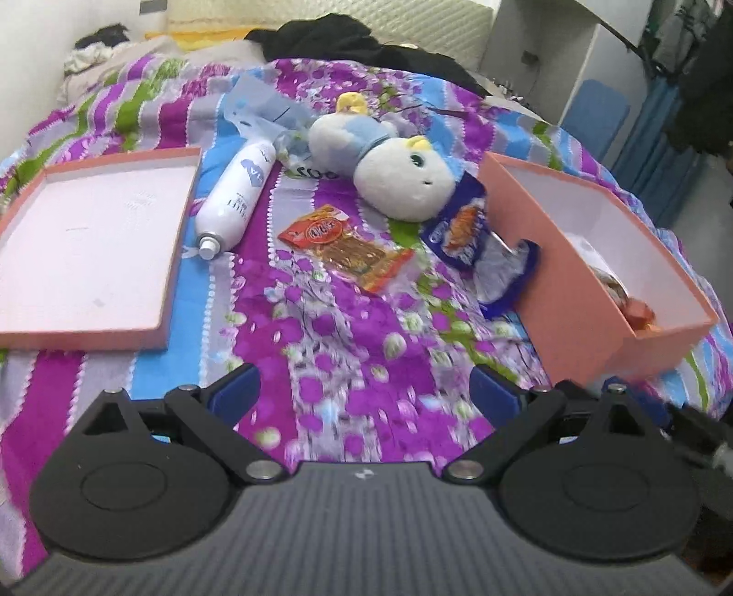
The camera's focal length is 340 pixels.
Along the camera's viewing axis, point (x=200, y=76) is 59.0 cm out.
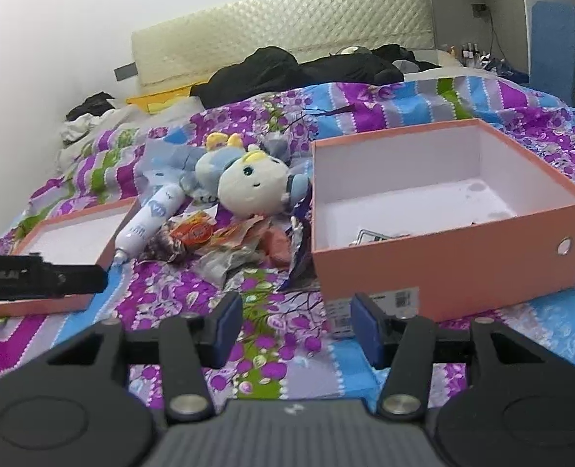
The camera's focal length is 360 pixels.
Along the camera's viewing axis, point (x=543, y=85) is 145.0 cm out.
